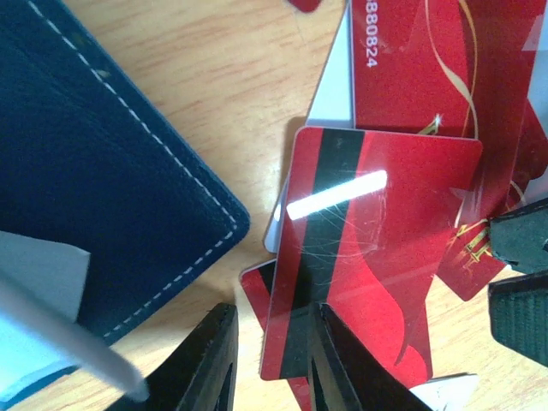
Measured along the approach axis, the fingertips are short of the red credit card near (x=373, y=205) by 1.3 cm.
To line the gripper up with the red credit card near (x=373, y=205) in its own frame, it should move 2.8 cm to the right and 3.1 cm up.
